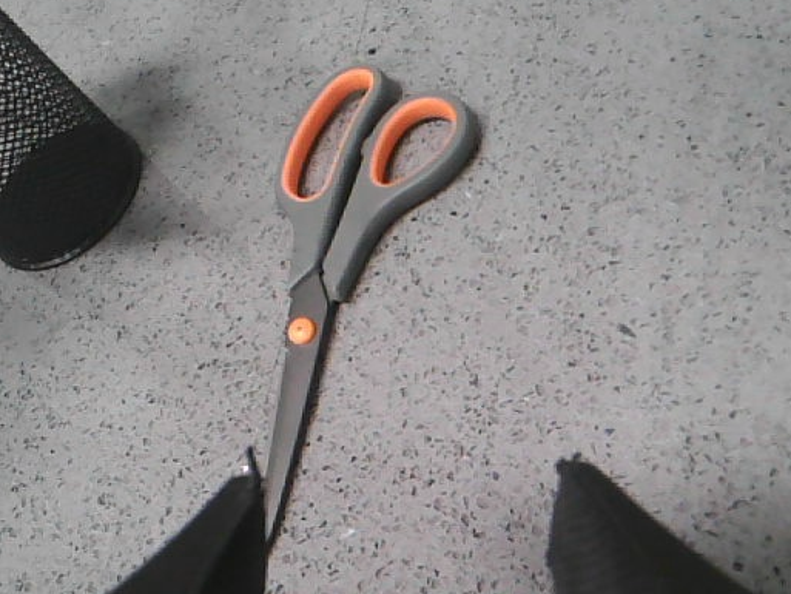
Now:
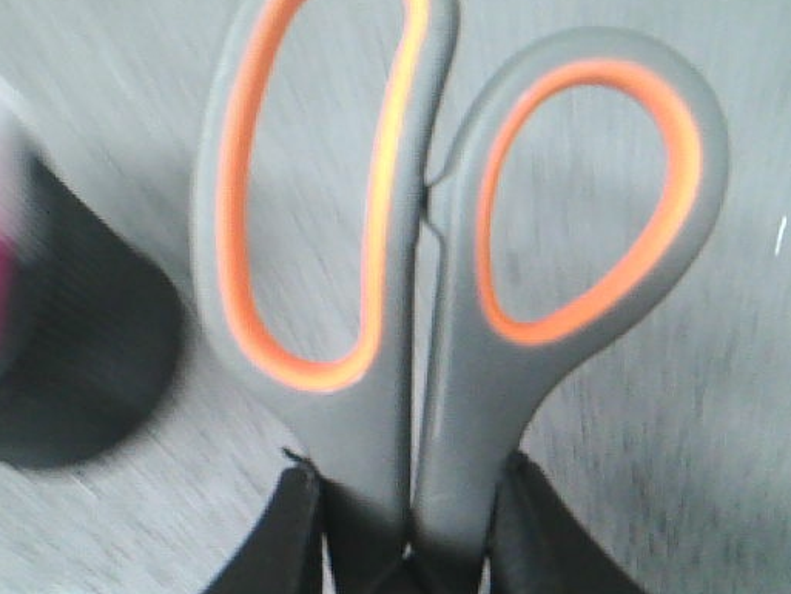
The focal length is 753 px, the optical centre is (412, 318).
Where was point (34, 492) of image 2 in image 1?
[48, 280]
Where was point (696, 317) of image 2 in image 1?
[516, 24]
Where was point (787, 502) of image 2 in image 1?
[599, 117]
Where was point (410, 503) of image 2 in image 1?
moved
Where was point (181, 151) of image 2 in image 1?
[140, 57]
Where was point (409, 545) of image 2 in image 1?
moved
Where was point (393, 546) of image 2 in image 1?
moved
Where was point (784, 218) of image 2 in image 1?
out of view
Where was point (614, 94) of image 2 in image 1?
out of view
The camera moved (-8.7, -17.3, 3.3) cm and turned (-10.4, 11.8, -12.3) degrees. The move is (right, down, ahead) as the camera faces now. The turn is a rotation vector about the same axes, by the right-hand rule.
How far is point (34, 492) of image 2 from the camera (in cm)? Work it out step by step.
In image 1: (48, 280)
Lens distortion: small
Corrected for the turn = (48, 280) rotated by (10.4, -11.8, 12.3) degrees = (-150, 15)
Shift in y = 15 - 492 = -477 px
Pixels from centre = 15 - 318 = -303 px
Depth = (focal length * move down - pixels from centre * move ahead) / shift = (753 * (-17.3) - (-303) * 3.3) / (-477) = (-13026.9 - (-999.9)) / (-477) = -12027 / (-477) = 25.2 cm
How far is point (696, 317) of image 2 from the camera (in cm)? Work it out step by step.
In image 1: (516, 24)
Lens distortion: small
Corrected for the turn = (516, 24) rotated by (10.4, -11.8, 12.3) degrees = (443, -125)
Shift in y = -125 - 317 = -442 px
Pixels from centre = -125 - 318 = -443 px
Depth = (focal length * move down - pixels from centre * move ahead) / shift = (753 * (-17.3) - (-443) * 3.3) / (-442) = (-13026.9 - (-1461.9)) / (-442) = -11565 / (-442) = 26.2 cm
